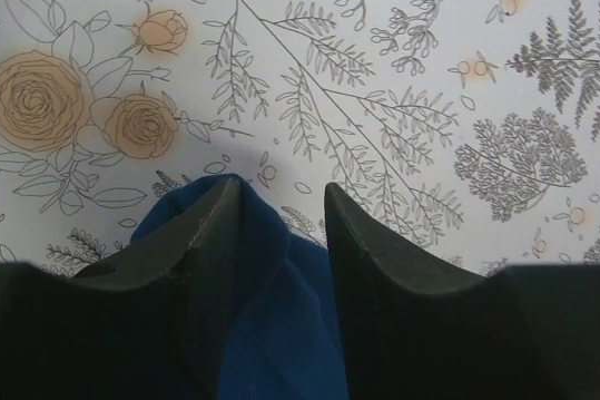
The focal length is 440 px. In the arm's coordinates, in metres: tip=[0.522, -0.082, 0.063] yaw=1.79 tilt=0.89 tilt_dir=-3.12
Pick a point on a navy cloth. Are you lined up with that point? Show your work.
Navy cloth: pixel (283, 350)
Going straight down, the gripper lands at: (257, 178)
Gap right in the image ≈ 0.006 m
Gap up in the image ≈ -0.065 m
Image right, in the arm's axes = (cos(yaw), sin(yaw)) = (cos(1.79), sin(1.79)) = (-0.217, 0.976)
Image up, in the arm's axes = (-sin(yaw), cos(yaw)) = (-0.976, -0.217)
Move = gap right · image right + gap up · image up = 0.006 · (-0.217, 0.976) + (-0.065) · (-0.976, -0.217) = (0.062, 0.020) m
Target = tip + move = (0.522, -0.082) + (0.062, 0.020) = (0.584, -0.062) m
Length of the move = √(0.062² + 0.020²) = 0.065 m
Lined up (within 0.02 m)? 0.065 ≥ 0.02, so no
